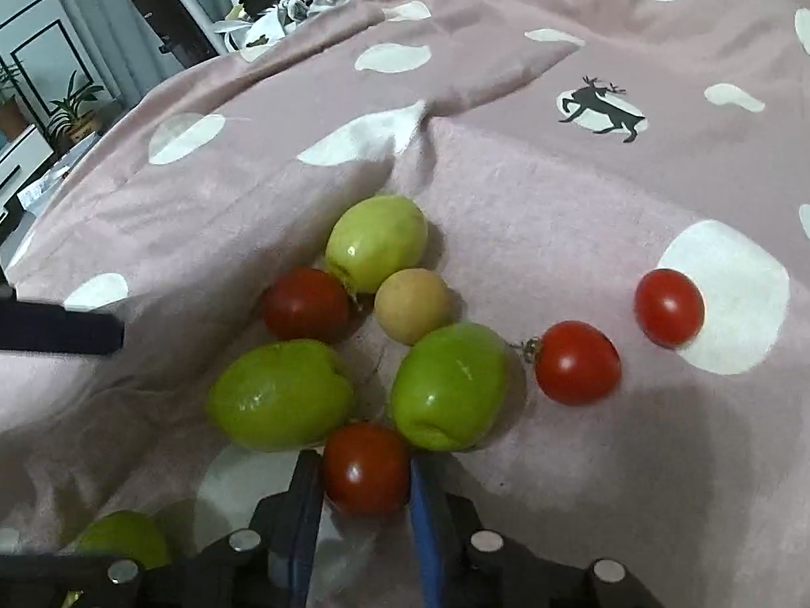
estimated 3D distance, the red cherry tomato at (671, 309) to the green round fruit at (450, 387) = 8.7 centimetres
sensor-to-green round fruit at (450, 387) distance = 10.3 centimetres
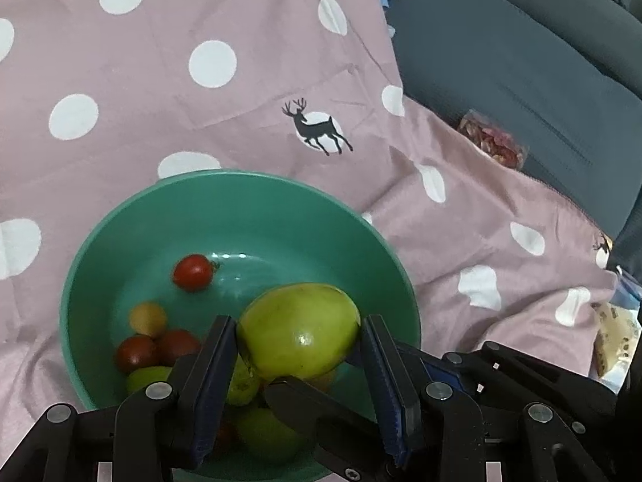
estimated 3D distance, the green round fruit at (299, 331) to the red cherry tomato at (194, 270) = 16.5 centimetres
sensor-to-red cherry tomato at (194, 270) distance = 25.1 centimetres
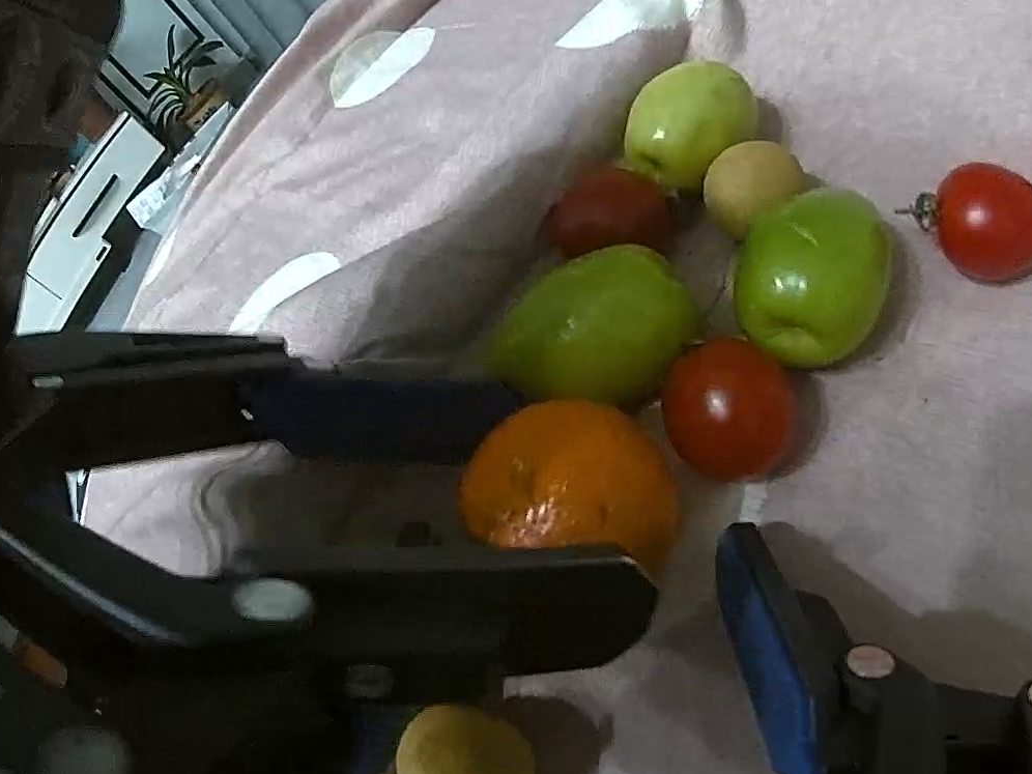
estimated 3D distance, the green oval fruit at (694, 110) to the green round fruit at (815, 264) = 6.3 centimetres
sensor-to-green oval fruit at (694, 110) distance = 14.9 centimetres
